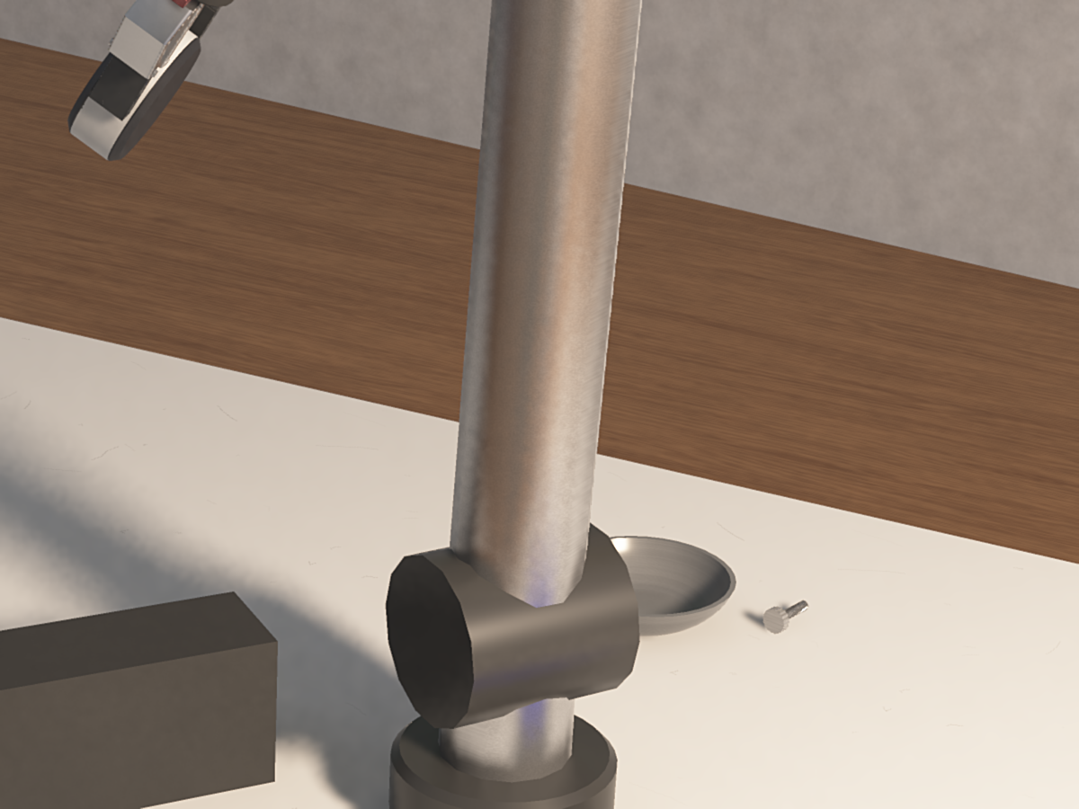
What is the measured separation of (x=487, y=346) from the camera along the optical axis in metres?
1.254

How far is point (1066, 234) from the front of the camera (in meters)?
4.363

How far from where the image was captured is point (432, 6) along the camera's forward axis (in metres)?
4.830

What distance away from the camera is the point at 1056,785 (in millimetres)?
1430

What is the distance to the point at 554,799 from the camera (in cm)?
132.3

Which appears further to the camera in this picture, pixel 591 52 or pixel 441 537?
pixel 441 537

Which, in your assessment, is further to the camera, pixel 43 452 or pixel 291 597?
pixel 43 452

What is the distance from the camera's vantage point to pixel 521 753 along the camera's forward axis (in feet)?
4.364

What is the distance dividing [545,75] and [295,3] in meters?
3.844

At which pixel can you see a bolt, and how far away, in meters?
[781,617], 1.560 meters

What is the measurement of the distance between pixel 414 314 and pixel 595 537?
9.209 feet

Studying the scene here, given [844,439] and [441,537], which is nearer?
[441,537]

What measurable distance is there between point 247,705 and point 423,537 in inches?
12.01

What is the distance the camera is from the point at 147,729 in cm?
134.8

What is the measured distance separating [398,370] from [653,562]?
233.1cm

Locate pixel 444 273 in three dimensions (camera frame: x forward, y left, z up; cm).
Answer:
(429.1, 14.1, 19.5)

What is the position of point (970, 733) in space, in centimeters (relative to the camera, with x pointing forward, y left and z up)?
(147.4, -22.1, -16.9)

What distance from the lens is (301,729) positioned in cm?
144.1
